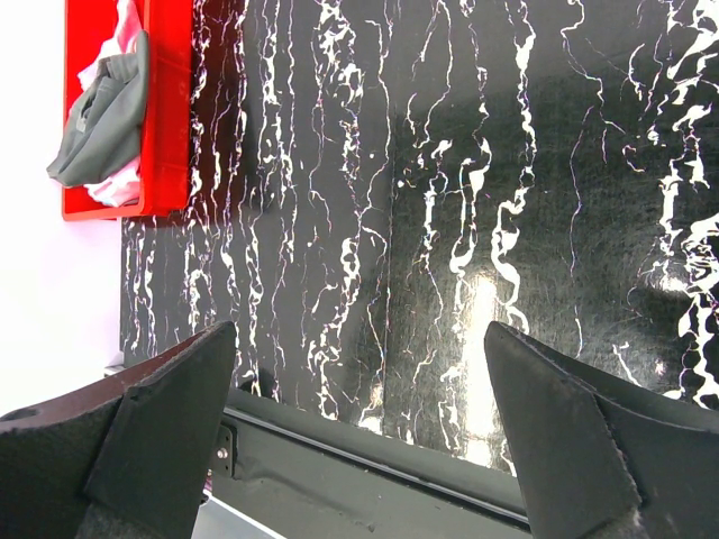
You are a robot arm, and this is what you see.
> Estimate depth: point x=327, y=361.
a. 49.7 centimeters b. 33.3 centimeters c. 74.1 centimeters
a
> I want to know how far point x=610, y=417 is from the camera.
a. 15.0 centimeters b. 7.4 centimeters
b
> Can you tell how far point x=225, y=152 is from the camera?
a. 61.1 centimeters b. 37.8 centimeters c. 98.7 centimeters d. 159.6 centimeters
a
> How far from the camera would you say point x=524, y=366 is?
a. 11.4 centimeters b. 80.8 centimeters c. 42.0 centimeters d. 21.9 centimeters
a
> So how far away from us is point x=529, y=305 in this picture?
a. 115.6 centimeters b. 36.3 centimeters c. 53.4 centimeters d. 78.6 centimeters
b
> Who's closer to the camera, point x=351, y=173 or point x=201, y=376?
a. point x=351, y=173 b. point x=201, y=376
b
